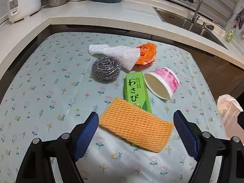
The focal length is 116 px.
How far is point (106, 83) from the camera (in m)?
0.283
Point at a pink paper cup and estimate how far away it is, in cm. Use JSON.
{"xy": [161, 82], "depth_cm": 26.3}
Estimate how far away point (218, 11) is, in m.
0.835
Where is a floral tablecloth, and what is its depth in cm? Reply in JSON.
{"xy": [41, 93], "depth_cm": 21.6}
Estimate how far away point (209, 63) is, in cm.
61.7
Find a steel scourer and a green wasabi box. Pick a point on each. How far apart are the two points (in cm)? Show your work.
Steel scourer: pixel (106, 69), depth ≈ 26.0 cm
Green wasabi box: pixel (136, 92), depth ≈ 25.2 cm
Gap in the image plane ≈ 8.8 cm
Depth gap = 26.0 − 25.2 = 0.8 cm
Distance = √(gap in the image plane² + depth gap²) = √(8.8² + 0.8²) = 8.8 cm
